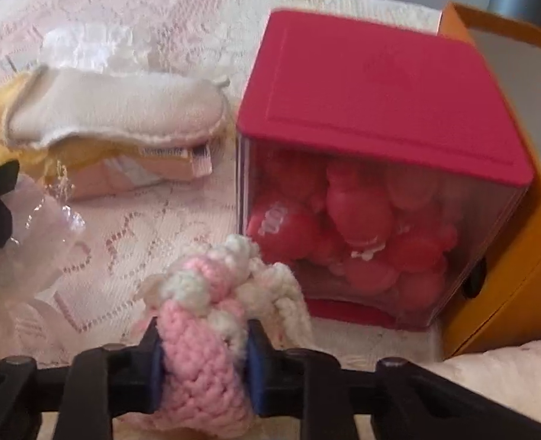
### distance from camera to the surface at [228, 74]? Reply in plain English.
Looking through the camera, the surface at [228, 74] is about 15.2 inches away.

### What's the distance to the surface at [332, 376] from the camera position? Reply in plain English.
Along the camera's viewing axis, the surface at [332, 376] is 3.3 inches out.

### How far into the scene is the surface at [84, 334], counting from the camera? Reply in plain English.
The distance from the camera to the surface at [84, 334] comes out to 8.5 inches.

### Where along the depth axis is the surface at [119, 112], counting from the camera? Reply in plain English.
From the lens, the surface at [119, 112] is about 10.1 inches away.

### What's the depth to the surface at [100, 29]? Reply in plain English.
In camera coordinates, the surface at [100, 29] has a depth of 14.0 inches.

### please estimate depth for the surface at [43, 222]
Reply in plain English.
The camera sees the surface at [43, 222] at a depth of 6.2 inches.

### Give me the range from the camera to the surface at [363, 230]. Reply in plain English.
The picture puts the surface at [363, 230] at a depth of 7.4 inches.

